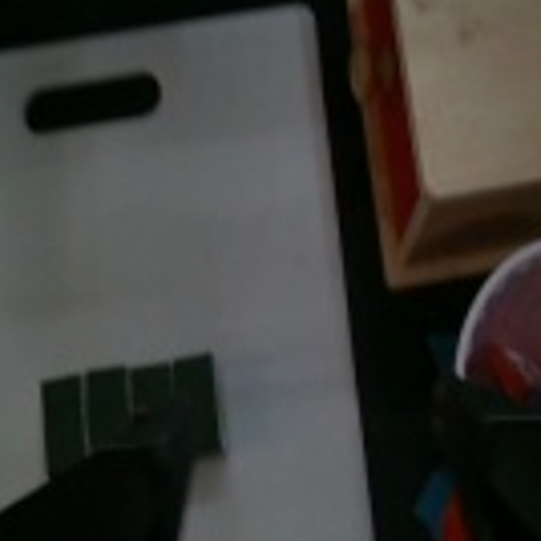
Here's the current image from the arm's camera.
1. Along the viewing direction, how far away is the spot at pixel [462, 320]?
352 mm
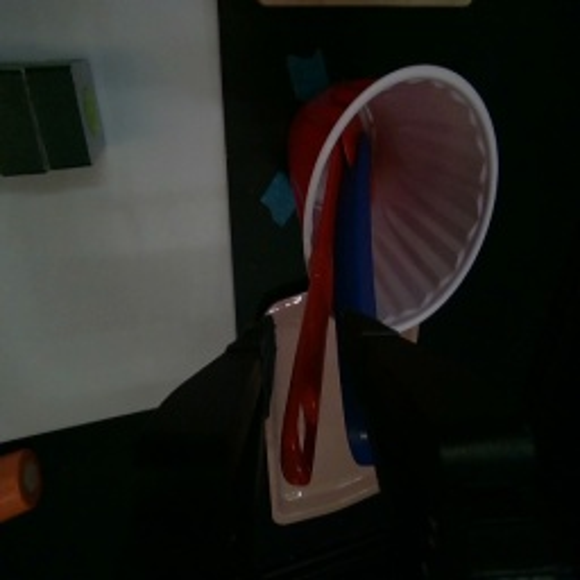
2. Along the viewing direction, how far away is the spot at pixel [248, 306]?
297 mm
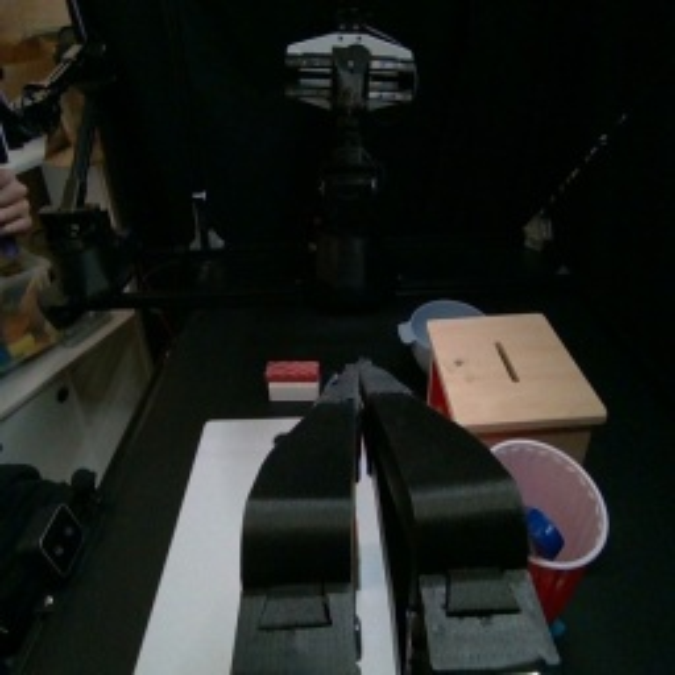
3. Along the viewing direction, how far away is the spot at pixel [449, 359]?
432 mm
